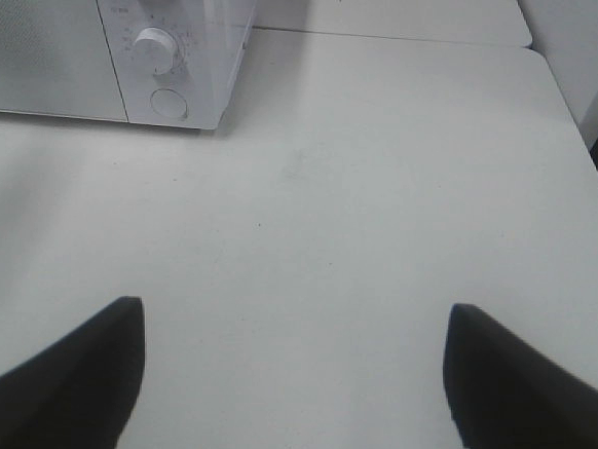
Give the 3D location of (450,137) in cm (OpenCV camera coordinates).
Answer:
(16.6, -9.6, 55.9)

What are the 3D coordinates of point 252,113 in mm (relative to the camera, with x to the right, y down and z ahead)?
(-53, -125, 575)

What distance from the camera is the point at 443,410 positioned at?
368 millimetres

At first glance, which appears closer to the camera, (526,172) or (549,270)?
(549,270)

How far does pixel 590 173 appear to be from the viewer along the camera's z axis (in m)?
0.530

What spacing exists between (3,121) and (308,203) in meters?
0.343

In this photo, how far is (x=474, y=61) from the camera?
0.657 metres

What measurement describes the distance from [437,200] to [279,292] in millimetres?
184

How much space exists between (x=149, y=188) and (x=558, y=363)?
0.381 metres

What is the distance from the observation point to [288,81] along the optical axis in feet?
2.021

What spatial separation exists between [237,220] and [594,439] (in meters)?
0.415

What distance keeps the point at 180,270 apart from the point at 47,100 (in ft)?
0.787

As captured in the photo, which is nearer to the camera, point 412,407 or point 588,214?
point 412,407

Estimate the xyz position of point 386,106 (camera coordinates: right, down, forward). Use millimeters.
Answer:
(102, -138, 592)

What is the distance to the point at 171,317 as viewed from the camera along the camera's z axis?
0.408 meters

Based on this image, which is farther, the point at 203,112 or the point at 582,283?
the point at 203,112

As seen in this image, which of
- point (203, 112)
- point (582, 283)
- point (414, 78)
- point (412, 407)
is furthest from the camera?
point (414, 78)

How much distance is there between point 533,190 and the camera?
51.1cm

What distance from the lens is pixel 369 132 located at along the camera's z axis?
561 mm

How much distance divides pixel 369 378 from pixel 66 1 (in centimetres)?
39.6

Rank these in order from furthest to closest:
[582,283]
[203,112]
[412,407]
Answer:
[203,112]
[582,283]
[412,407]

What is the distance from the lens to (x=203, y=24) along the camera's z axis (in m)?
0.439

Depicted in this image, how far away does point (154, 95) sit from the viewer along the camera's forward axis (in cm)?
50.0
